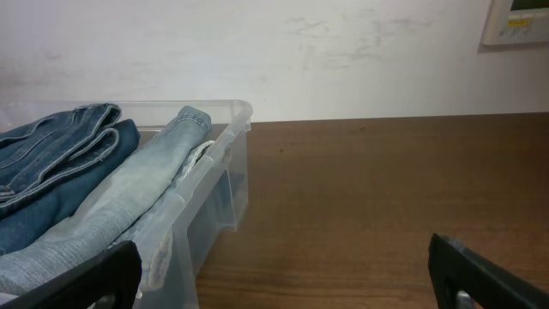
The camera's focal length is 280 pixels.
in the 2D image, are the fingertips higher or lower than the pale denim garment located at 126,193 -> lower
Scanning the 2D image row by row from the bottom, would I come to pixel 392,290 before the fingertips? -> yes
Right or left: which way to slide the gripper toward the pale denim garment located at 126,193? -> left
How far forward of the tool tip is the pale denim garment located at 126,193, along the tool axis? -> 12.7 centimetres
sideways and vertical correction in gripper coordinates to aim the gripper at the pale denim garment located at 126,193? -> left: 12.4 centimetres, then down: 5.7 centimetres
